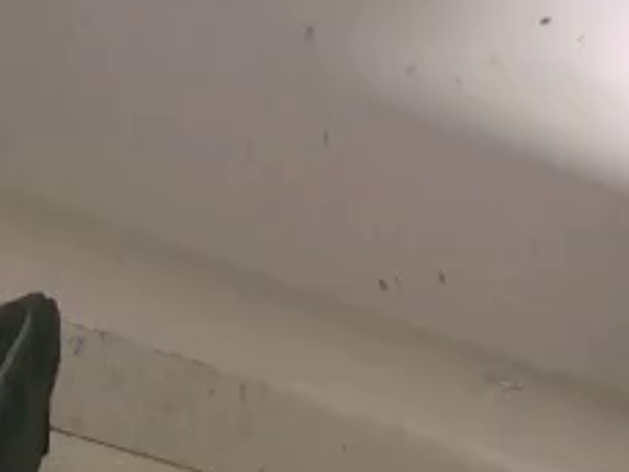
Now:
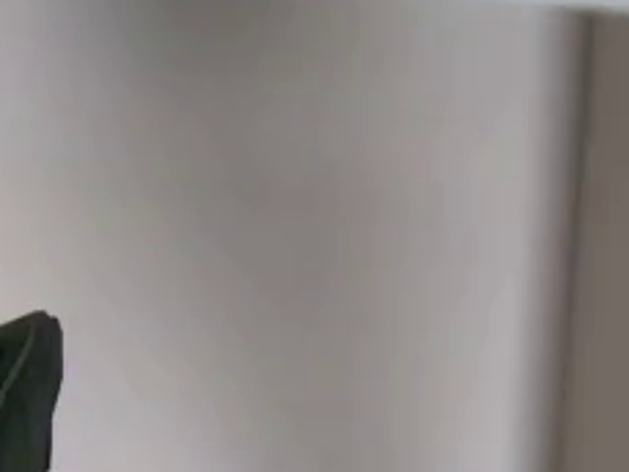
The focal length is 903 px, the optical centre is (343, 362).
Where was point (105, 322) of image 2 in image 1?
out of view
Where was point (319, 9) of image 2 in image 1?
out of view
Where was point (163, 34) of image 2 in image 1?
out of view
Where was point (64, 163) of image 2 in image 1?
out of view
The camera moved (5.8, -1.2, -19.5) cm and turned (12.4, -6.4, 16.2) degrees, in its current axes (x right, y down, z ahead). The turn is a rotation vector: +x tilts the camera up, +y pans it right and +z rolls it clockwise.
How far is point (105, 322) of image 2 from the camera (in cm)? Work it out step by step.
Match in image 1: out of view, so can't triangulate
Depth by eye ~ 46.9 cm
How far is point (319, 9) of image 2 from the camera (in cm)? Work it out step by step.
Match in image 1: out of view, so can't triangulate
Depth by eye ~ 45.8 cm
